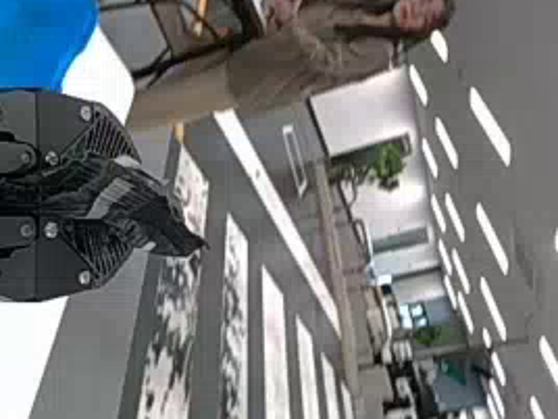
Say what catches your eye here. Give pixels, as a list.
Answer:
- held packet (150, 217)

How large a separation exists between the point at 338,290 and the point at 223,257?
14.678 ft

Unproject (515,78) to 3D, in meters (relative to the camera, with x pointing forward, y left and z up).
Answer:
(4.677, -2.493, 1.387)

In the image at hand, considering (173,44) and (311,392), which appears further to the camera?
(311,392)

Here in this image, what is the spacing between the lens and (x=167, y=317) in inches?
89.30

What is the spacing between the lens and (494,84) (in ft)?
17.645

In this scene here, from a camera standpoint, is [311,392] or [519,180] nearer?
[311,392]

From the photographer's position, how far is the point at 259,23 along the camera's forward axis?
1349 millimetres

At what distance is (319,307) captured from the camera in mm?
6003

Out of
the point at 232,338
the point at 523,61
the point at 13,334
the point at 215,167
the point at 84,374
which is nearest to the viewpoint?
the point at 13,334

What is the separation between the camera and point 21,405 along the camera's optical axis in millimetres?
471

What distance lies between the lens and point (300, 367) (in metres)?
4.306

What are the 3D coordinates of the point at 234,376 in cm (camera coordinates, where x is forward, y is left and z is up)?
(284.3, 27.7, -103.2)

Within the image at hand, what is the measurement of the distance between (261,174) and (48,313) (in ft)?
14.785

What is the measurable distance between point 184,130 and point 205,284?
1.096 m

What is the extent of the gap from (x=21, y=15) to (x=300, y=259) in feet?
16.785

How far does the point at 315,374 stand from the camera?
15.642ft

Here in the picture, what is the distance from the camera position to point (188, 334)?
7.949 ft
